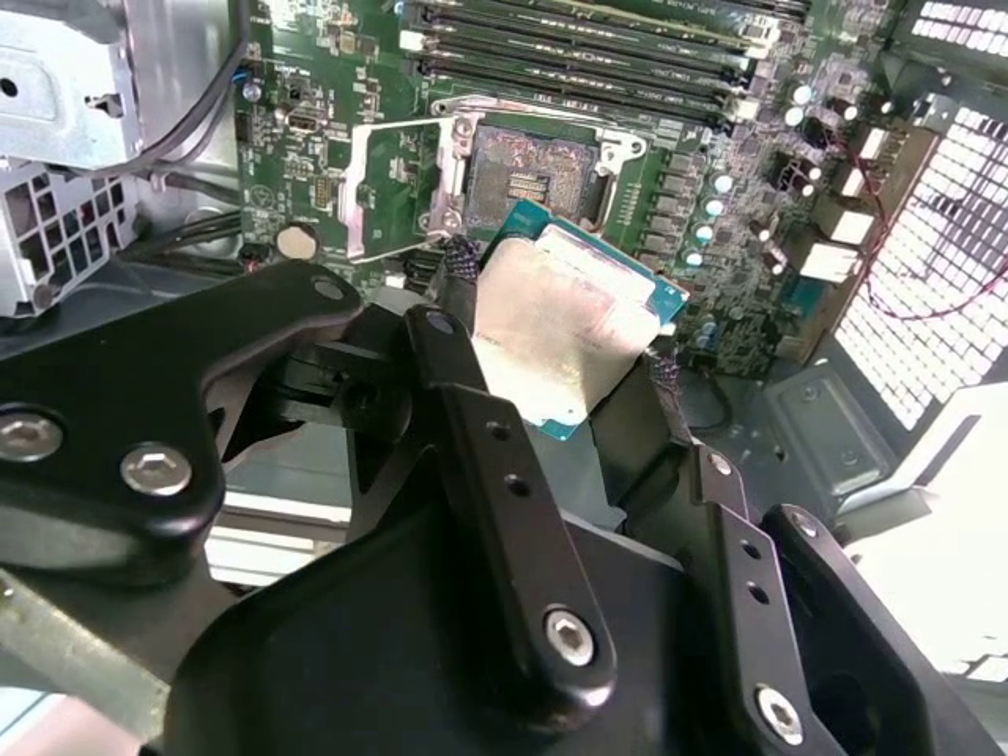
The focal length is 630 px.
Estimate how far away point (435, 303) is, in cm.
12.8
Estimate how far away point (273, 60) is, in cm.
27.9
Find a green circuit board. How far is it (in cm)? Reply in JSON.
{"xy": [340, 66], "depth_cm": 28.0}
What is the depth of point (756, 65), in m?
0.272
